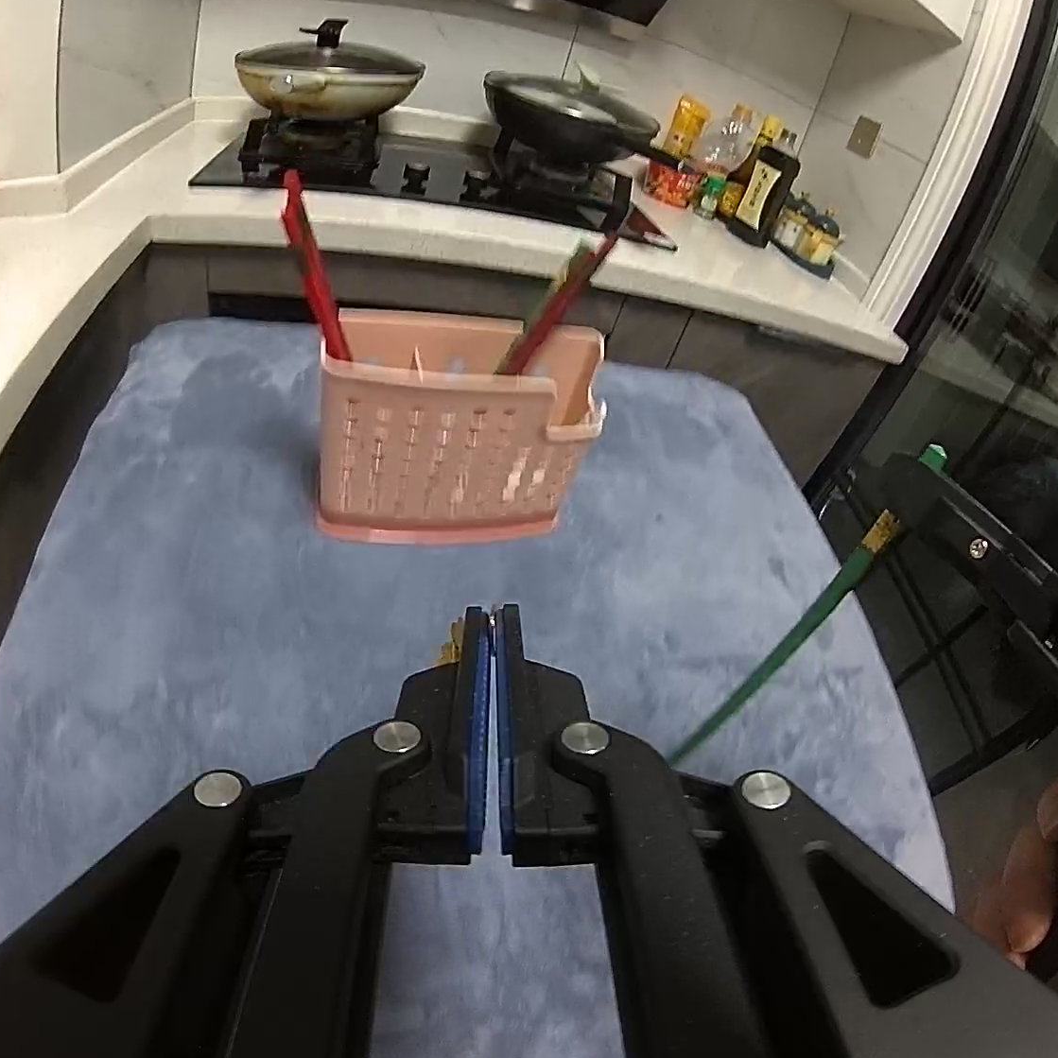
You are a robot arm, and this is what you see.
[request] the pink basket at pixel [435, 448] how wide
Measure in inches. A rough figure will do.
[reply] 7 in
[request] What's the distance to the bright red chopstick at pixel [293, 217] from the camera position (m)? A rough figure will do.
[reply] 0.27 m
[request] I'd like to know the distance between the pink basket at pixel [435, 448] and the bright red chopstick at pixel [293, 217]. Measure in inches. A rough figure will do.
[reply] 6 in
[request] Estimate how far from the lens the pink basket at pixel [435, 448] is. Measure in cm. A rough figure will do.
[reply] 36 cm
